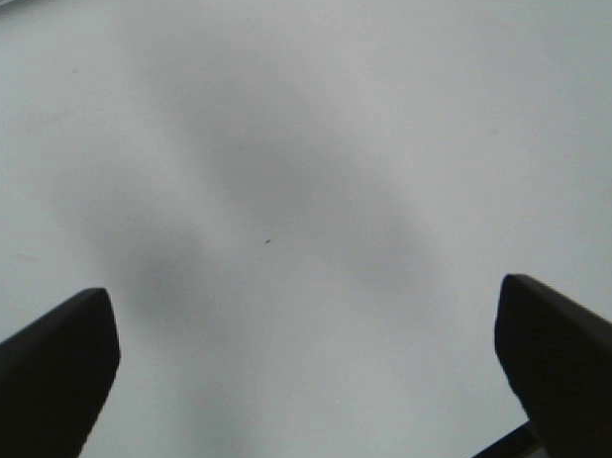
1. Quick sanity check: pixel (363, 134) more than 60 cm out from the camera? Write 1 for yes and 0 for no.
0
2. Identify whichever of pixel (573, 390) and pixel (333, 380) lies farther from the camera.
Pixel (333, 380), I'd say.
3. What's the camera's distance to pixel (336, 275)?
It's about 26.6 cm away.
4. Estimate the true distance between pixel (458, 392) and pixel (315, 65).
Around 19.8 cm, point to point.
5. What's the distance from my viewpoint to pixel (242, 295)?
It's about 25.7 cm away.
